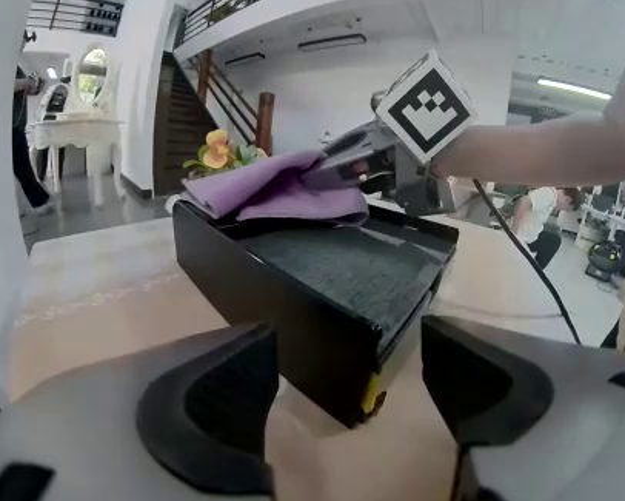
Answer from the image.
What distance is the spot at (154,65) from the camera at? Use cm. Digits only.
156
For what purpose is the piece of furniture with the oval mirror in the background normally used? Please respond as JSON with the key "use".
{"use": "sitting at to groom oneself or apply make-up"}
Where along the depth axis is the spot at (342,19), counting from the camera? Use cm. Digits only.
221
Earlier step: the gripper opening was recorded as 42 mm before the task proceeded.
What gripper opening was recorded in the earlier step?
42 mm
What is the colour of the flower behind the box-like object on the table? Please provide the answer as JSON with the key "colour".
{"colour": "orange"}
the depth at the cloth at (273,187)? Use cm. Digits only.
25
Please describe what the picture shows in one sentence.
A hand-held gripper with a patterned marker holds a purple cloth over a black, box-like object on a table, while the jaws of another gripper are visible in the foreground.
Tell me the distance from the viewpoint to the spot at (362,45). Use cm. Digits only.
252
